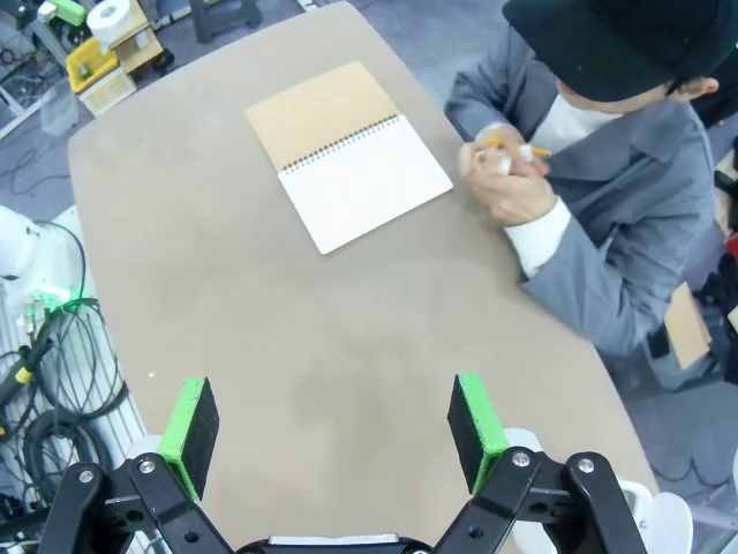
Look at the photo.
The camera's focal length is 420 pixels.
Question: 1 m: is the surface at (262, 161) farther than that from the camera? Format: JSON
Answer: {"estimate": false}

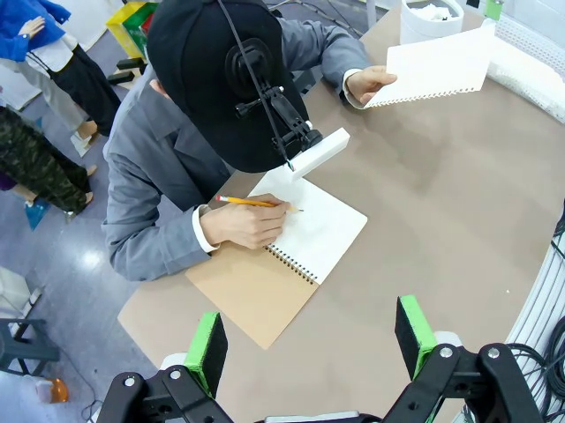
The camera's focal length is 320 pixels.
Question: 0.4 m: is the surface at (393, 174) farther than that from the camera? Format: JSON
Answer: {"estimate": true}

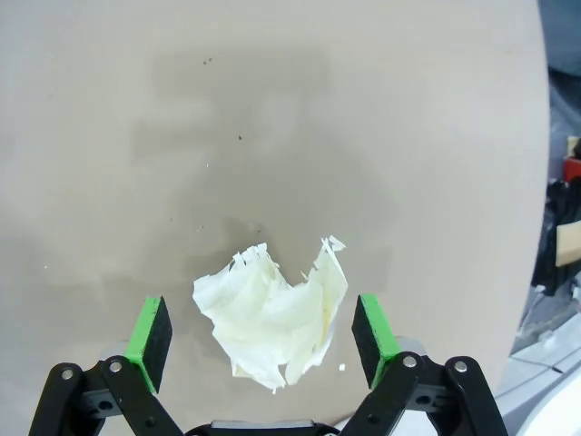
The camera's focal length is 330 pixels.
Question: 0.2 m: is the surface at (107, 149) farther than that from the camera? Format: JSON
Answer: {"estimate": false}

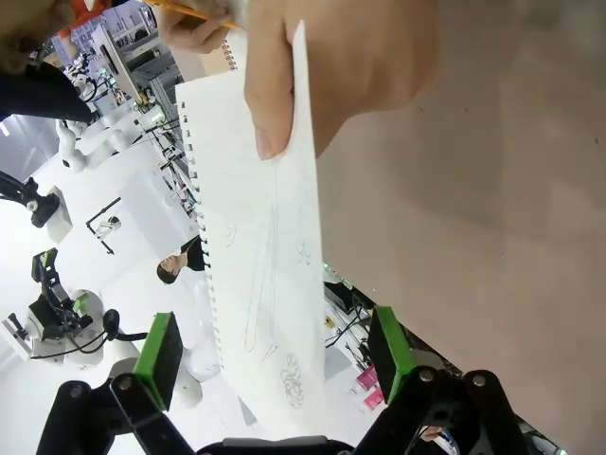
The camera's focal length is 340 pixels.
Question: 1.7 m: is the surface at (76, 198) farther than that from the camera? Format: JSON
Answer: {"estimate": true}

